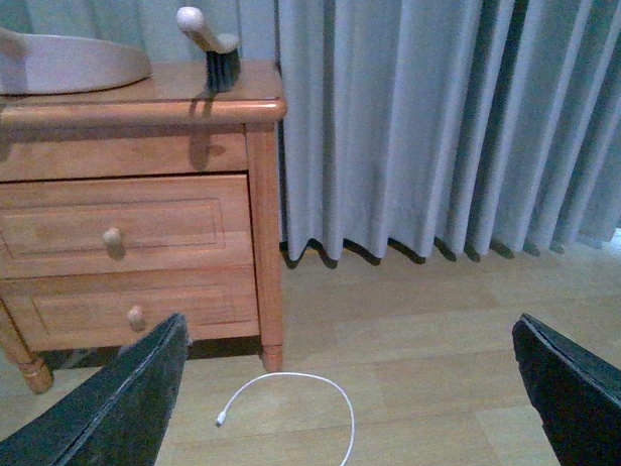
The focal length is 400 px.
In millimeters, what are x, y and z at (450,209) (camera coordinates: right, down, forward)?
(336, -57, 964)

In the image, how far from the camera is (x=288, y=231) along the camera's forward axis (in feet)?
2.934

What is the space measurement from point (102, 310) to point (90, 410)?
2.043 feet

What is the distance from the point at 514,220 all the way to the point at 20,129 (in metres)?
0.983

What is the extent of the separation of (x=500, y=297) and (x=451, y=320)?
16.8cm

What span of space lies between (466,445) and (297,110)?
67.8 cm

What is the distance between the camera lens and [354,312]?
945 millimetres

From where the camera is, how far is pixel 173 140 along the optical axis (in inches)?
19.78

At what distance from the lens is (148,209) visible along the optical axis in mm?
544

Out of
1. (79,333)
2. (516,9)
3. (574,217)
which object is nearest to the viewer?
(79,333)

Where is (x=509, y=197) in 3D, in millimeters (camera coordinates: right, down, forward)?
(479, -86, 958)

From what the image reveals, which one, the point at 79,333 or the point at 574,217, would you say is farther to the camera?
the point at 574,217

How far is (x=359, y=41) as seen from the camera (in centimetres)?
79.4

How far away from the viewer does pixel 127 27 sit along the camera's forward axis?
72.8 cm

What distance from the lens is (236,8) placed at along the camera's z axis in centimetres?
74.8

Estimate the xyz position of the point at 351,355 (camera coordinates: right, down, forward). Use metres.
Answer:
(0.084, 0.253, 0.824)

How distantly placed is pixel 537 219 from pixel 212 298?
82.9 cm

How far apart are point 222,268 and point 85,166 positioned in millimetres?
226

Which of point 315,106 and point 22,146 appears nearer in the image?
point 22,146

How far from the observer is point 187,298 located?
618 mm

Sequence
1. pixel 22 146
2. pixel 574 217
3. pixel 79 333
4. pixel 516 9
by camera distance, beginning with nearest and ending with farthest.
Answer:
pixel 22 146 < pixel 79 333 < pixel 516 9 < pixel 574 217

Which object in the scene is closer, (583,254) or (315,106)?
(315,106)

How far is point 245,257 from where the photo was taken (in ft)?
1.954
